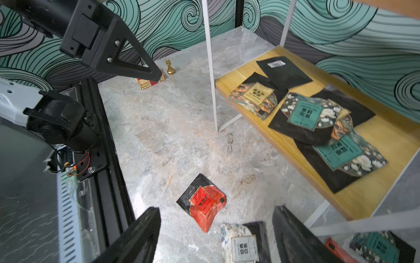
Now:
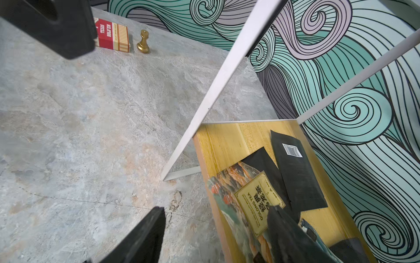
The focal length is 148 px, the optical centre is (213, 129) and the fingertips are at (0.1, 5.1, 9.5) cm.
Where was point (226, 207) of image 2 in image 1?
[239, 101]
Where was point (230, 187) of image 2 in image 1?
[238, 94]
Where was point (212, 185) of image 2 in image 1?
[230, 97]
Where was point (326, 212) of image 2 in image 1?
[311, 83]
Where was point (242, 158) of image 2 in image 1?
[242, 82]
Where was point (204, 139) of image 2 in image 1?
[220, 84]
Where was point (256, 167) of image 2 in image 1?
[252, 82]
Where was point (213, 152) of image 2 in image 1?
[226, 87]
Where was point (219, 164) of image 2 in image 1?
[230, 89]
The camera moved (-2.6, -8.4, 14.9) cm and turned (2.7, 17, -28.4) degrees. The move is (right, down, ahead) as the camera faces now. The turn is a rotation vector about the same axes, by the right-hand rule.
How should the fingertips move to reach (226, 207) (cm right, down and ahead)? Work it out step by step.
In image 1: (239, 101)
Lens distortion: small, but non-square pixels can throw off triangulation
Depth ≈ 12.2 cm
Right of the camera ≈ 1.0 cm
Down from the camera ≈ 6.0 cm
From the fingertips = (right, down, depth) − fingertips = (1.0, 6.0, 12.2) − (0.1, 5.1, 9.5) = (0.9, 0.9, 2.7) cm
Would the fingertips close on that exact spot? no
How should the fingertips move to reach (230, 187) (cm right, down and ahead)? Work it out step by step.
In image 1: (238, 94)
Lens distortion: small, but non-square pixels can throw off triangulation
Depth ≈ 13.2 cm
Right of the camera ≈ 1.5 cm
Down from the camera ≈ 4.8 cm
From the fingertips = (right, down, depth) − fingertips = (1.5, 4.8, 13.2) − (0.1, 5.1, 9.5) = (1.4, -0.3, 3.7) cm
Would the fingertips close on that exact spot? no
